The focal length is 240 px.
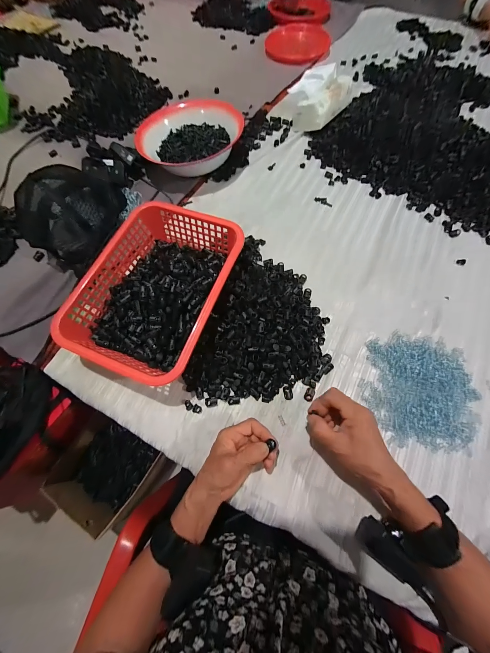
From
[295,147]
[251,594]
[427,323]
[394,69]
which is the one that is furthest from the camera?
[394,69]

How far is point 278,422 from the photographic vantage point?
14.96 inches

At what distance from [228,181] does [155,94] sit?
0.418 metres

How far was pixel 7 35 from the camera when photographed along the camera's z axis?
0.871 meters

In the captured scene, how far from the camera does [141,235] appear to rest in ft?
1.529

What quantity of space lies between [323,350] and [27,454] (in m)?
0.695

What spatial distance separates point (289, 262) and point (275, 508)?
414 millimetres

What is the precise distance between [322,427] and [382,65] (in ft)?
3.759

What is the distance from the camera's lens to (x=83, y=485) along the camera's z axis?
0.725 metres

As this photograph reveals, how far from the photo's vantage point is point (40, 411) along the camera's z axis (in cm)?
57.1

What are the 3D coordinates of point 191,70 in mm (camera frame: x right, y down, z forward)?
(-180, -865, 815)

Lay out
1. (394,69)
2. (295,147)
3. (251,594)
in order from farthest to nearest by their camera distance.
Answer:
1. (394,69)
2. (295,147)
3. (251,594)

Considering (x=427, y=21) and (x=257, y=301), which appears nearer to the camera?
(x=257, y=301)

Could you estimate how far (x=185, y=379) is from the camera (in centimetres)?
40.1

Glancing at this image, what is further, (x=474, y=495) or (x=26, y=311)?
(x=26, y=311)

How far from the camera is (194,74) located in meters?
0.804

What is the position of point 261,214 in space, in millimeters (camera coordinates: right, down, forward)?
(39, -256, 552)

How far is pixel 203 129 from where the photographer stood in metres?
0.618

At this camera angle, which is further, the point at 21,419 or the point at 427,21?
the point at 427,21

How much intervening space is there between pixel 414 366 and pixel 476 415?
0.114 metres

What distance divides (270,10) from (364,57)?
48.8cm

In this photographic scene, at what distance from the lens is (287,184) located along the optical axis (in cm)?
58.7

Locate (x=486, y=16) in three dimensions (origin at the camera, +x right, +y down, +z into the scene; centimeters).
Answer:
(80.7, -103.6, 80.9)
